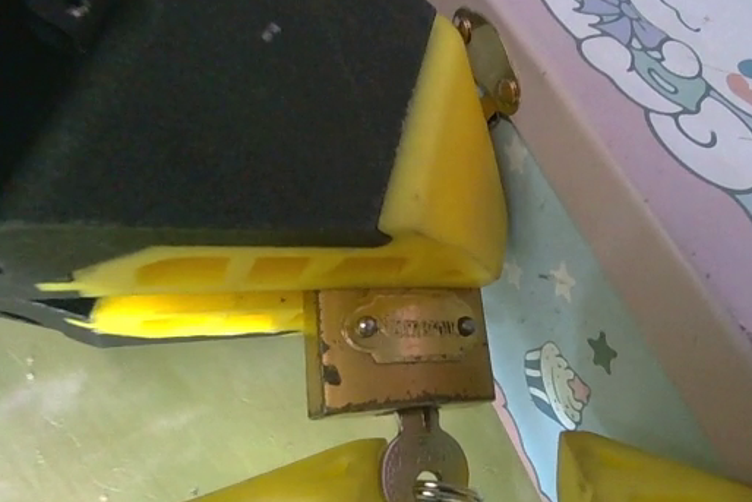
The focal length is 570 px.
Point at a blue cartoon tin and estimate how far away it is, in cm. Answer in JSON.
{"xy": [694, 63], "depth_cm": 9.7}
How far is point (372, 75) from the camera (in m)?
0.066
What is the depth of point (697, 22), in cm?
10.5
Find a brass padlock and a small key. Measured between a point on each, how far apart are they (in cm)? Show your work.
Brass padlock: at (403, 349), depth ≈ 8.0 cm
Small key: at (423, 466), depth ≈ 8.4 cm
Gap across the image ≈ 1.8 cm
Depth gap = 8.4 - 8.0 = 0.4 cm
Straight-line distance = √(gap across the image² + depth gap²) = √(1.8² + 0.4²) = 1.8 cm
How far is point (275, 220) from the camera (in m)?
0.055
